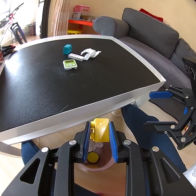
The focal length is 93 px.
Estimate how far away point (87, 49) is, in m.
0.30
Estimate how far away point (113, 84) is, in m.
0.26
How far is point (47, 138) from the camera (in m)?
0.52
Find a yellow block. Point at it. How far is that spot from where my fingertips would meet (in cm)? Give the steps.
Where the fingertips would meet: pixel (99, 126), depth ≈ 13.1 cm
Yellow block: pixel (100, 131), depth ≈ 11.4 cm
Ahead = object depth - fingertip depth = 11.4 - 13.1 = -1.7 cm
Right of the fingertips ≈ 0.1 cm
Down from the fingertips ≈ 0.2 cm
Distance = sqrt(ahead^2 + right^2 + down^2) = sqrt((-1.7)^2 + 0.1^2 + 0.2^2) = 1.7 cm
